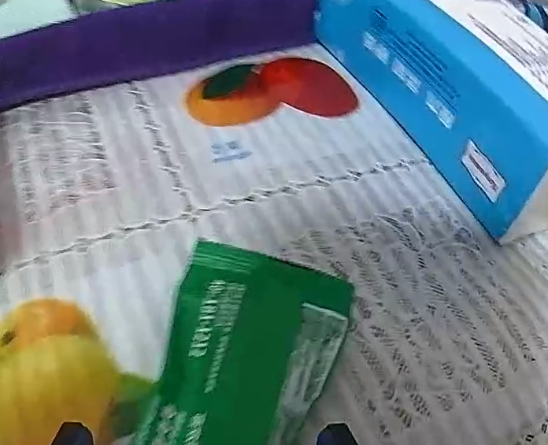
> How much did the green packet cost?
Can't tell from the photo
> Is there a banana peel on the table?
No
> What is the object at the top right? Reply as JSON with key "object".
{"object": "blue and white box"}
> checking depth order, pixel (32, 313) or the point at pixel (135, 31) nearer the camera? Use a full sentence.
Of pixel (32, 313) and the point at pixel (135, 31), the lower depth value goes to pixel (32, 313).
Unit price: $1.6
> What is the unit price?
$1.6
